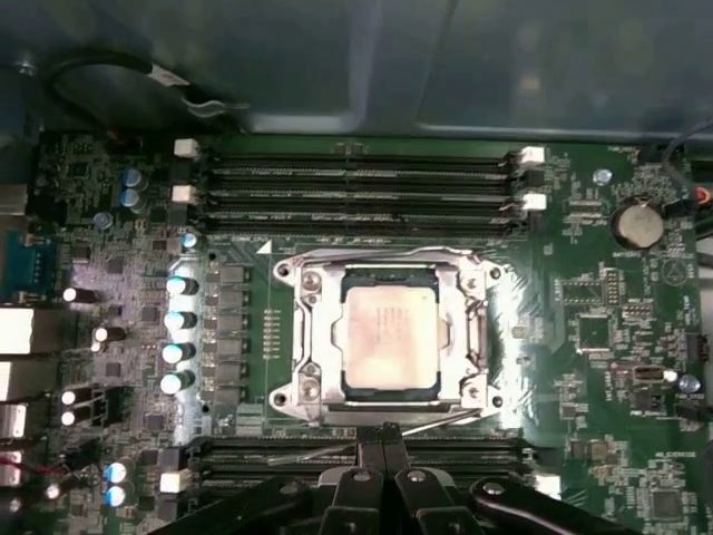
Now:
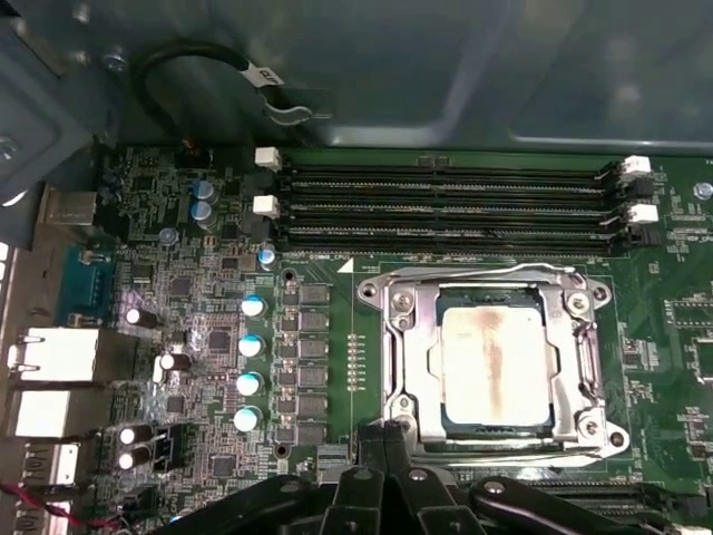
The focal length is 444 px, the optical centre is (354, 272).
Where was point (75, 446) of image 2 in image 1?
[22, 406]
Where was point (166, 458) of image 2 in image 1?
[103, 416]
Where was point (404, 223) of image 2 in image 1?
[318, 208]
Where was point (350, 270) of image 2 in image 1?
[268, 251]
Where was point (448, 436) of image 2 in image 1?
[347, 398]
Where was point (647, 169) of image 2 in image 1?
[541, 160]
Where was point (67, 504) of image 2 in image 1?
[18, 453]
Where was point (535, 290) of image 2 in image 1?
[433, 271]
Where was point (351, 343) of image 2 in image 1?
[267, 317]
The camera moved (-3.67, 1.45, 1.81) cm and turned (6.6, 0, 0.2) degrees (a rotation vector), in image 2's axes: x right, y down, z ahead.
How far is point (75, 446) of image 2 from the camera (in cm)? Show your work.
Same point in image 1: (22, 406)
Lens distortion: small
Corrected for the turn = (22, 406) rotated by (-6.6, 0, -0.2) degrees = (8, 465)
Parallax in x = 8 - 75 = -67 px
Pixels from centre = 8 - 354 = -346 px
Depth = (focal length · move right - pixels from centre · move ahead) / parallax = (444 · (-3.67) - (-346) · 1.81) / (-67) = (-1629.48 - (-626.26)) / (-67) = -1003.22 / (-67) = 15.0 cm
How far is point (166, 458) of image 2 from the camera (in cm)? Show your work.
Same point in image 1: (103, 416)
Lens distortion: small
Corrected for the turn = (103, 416) rotated by (-6.6, 0, -0.2) degrees = (92, 476)
Parallax in x = 92 - 166 = -74 px
Pixels from centre = 92 - 354 = -262 px
Depth = (focal length · move right - pixels from centre · move ahead) / parallax = (444 · (-3.67) - (-262) · 1.81) / (-74) = (-1629.48 - (-474.22)) / (-74) = -1155.26 / (-74) = 15.6 cm
